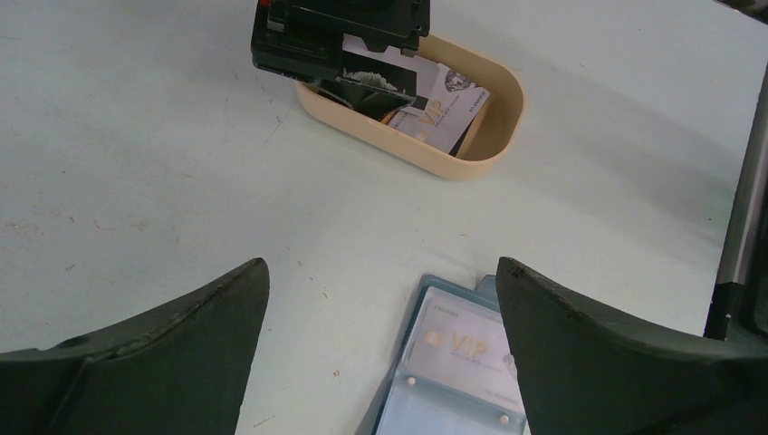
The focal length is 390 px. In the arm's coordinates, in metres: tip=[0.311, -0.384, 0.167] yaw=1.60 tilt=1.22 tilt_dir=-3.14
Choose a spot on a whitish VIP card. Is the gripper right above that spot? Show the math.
Whitish VIP card: pixel (456, 353)
Spot straight below the gripper: (368, 309)
Offset right in the image ~ 0.064 m
Offset up in the image ~ -0.032 m
Image right, in the arm's axes = (cos(yaw), sin(yaw)) = (cos(1.60), sin(1.60)) = (-0.029, 1.000)
Image up, in the arm's axes = (-sin(yaw), cos(yaw)) = (-1.000, -0.029)
Move = offset right * image right + offset up * image up = 0.064 * (-0.029, 1.000) + (-0.032) * (-1.000, -0.029) = (0.030, 0.065) m
Goal = tip + move = (0.311, -0.384) + (0.030, 0.065) = (0.341, -0.319) m
Length of the move = sqrt(0.030**2 + 0.065**2) = 0.072 m
Lined up (within 0.02 m)? 0.072 >= 0.02, so no
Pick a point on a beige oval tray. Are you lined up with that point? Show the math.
Beige oval tray: pixel (486, 145)
Spot straight below the gripper: (368, 309)
Offset right in the image ~ 0.098 m
Offset up in the image ~ 0.133 m
Image right, in the arm's axes = (cos(yaw), sin(yaw)) = (cos(1.60), sin(1.60)) = (-0.029, 1.000)
Image up, in the arm's axes = (-sin(yaw), cos(yaw)) = (-1.000, -0.029)
Move = offset right * image right + offset up * image up = 0.098 * (-0.029, 1.000) + 0.133 * (-1.000, -0.029) = (-0.136, 0.094) m
Goal = tip + move = (0.311, -0.384) + (-0.136, 0.094) = (0.175, -0.290) m
Length of the move = sqrt((-0.136)**2 + 0.094**2) = 0.165 m
Lined up (within 0.02 m)? 0.165 >= 0.02, so no
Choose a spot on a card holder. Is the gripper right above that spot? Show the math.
Card holder: pixel (455, 391)
Spot straight below the gripper: (368, 309)
Offset right in the image ~ 0.062 m
Offset up in the image ~ -0.058 m
Image right, in the arm's axes = (cos(yaw), sin(yaw)) = (cos(1.60), sin(1.60)) = (-0.029, 1.000)
Image up, in the arm's axes = (-sin(yaw), cos(yaw)) = (-1.000, -0.029)
Move = offset right * image right + offset up * image up = 0.062 * (-0.029, 1.000) + (-0.058) * (-1.000, -0.029) = (0.056, 0.064) m
Goal = tip + move = (0.311, -0.384) + (0.056, 0.064) = (0.367, -0.320) m
Length of the move = sqrt(0.056**2 + 0.064**2) = 0.085 m
Lined up (within 0.02 m)? 0.085 >= 0.02, so no
